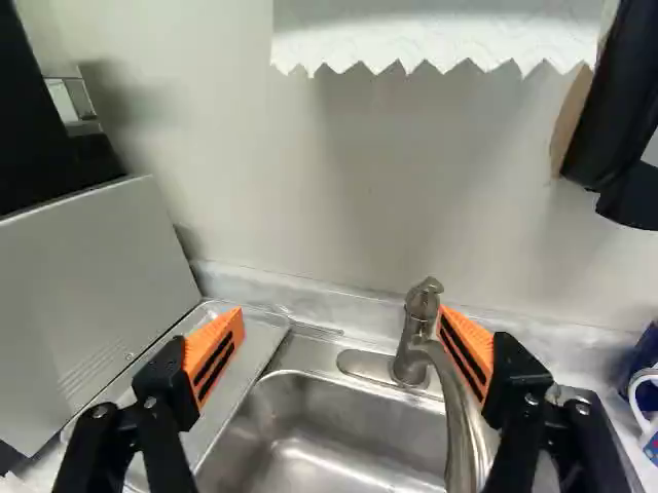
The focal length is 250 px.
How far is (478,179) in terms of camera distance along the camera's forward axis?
34.5 cm

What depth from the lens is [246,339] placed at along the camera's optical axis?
503 mm

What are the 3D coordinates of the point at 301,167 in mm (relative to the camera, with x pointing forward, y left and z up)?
(410, 63, 149)

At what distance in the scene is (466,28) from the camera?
0.148 m

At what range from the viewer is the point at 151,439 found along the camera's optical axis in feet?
0.293

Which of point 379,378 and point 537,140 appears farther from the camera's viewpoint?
point 379,378

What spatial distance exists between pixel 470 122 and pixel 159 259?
21.98 inches

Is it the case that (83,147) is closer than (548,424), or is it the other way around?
(548,424)

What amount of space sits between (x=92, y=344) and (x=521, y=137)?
0.681 m

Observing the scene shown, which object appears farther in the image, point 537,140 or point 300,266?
point 300,266

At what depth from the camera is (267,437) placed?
0.462 metres

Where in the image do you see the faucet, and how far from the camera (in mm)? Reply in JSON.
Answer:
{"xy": [417, 345], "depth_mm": 327}

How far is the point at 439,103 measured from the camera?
0.314 m

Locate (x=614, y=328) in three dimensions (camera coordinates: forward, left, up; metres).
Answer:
(0.390, -0.453, -0.118)

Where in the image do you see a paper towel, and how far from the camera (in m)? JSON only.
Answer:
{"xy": [432, 32], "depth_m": 0.155}

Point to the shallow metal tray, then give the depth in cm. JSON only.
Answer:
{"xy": [262, 335], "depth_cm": 51.0}

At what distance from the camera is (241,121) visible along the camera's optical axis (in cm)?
39.9

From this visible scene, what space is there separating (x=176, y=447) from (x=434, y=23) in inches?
10.12

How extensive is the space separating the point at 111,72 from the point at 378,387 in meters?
0.721

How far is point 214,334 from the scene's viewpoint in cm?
14.3
